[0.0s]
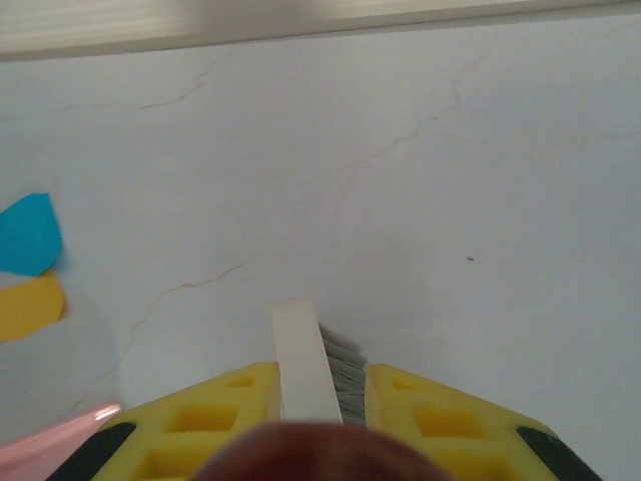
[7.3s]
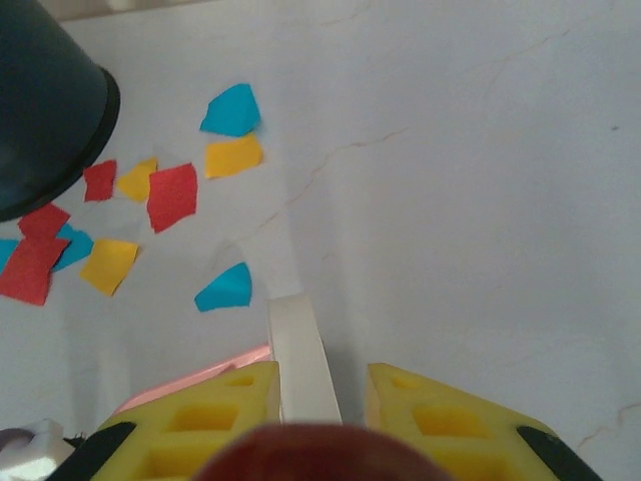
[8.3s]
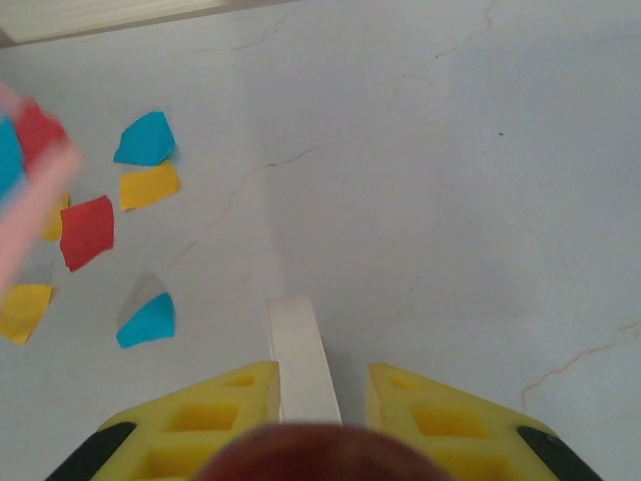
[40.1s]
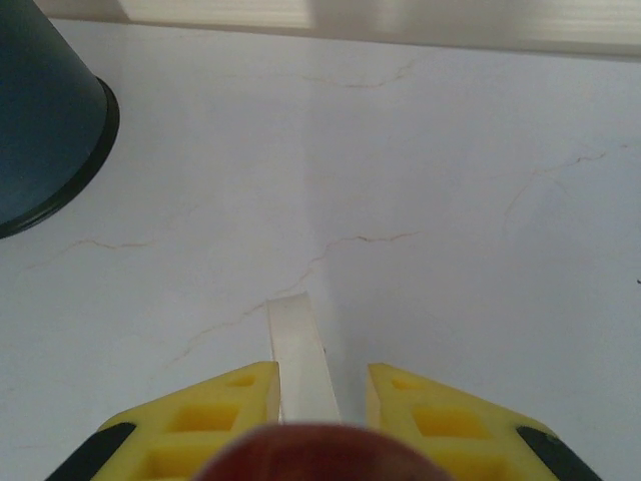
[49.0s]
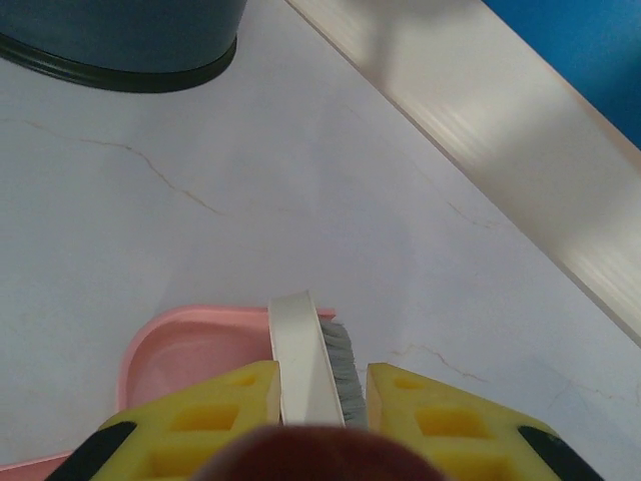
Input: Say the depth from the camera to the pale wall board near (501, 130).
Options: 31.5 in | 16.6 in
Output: 16.6 in
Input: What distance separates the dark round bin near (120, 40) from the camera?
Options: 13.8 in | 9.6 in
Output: 9.6 in
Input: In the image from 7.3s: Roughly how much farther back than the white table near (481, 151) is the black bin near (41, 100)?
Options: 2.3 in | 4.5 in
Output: 2.3 in
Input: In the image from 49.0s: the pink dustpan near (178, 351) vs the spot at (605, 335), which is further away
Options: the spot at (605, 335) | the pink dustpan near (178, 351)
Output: the spot at (605, 335)
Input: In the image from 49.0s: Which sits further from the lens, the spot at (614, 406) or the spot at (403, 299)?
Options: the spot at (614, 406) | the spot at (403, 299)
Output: the spot at (614, 406)
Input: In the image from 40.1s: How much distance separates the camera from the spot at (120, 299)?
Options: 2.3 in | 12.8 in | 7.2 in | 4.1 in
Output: 12.8 in
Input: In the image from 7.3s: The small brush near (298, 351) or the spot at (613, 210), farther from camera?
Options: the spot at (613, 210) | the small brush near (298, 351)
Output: the spot at (613, 210)
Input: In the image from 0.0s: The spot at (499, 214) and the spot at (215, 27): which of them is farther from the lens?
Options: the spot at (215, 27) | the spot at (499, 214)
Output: the spot at (215, 27)
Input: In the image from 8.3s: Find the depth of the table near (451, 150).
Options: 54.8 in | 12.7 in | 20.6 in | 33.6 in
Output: 12.7 in
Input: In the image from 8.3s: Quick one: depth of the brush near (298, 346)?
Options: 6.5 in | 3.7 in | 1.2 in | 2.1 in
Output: 6.5 in
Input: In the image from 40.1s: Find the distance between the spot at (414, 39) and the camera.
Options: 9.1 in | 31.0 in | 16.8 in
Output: 16.8 in
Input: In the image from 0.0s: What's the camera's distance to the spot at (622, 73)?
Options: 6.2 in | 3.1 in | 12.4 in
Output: 12.4 in
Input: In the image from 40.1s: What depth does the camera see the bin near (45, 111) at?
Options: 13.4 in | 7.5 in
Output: 13.4 in
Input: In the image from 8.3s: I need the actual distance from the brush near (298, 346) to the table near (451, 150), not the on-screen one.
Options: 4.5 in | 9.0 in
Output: 9.0 in
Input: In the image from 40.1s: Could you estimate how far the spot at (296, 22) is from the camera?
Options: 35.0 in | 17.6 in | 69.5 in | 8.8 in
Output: 17.6 in
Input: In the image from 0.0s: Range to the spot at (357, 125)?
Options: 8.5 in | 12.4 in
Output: 12.4 in
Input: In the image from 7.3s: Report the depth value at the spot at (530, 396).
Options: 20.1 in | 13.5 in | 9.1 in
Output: 9.1 in
